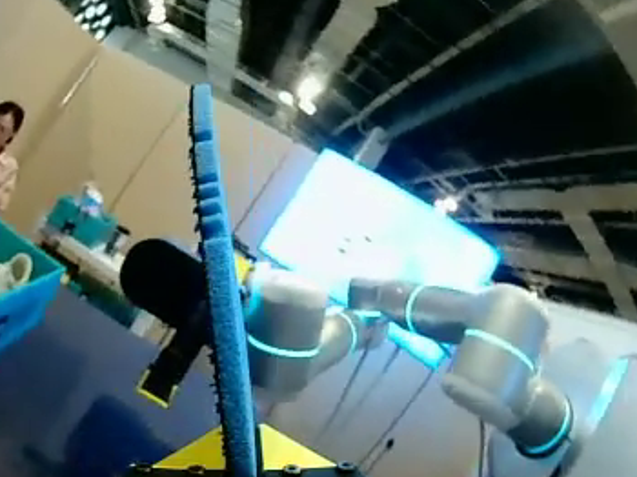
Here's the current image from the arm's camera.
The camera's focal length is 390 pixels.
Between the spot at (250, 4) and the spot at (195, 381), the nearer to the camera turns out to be the spot at (195, 381).
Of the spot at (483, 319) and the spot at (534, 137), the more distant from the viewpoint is the spot at (534, 137).
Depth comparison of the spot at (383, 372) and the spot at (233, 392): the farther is the spot at (383, 372).
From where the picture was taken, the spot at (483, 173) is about 556 centimeters away.
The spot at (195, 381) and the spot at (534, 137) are 498 centimeters apart.
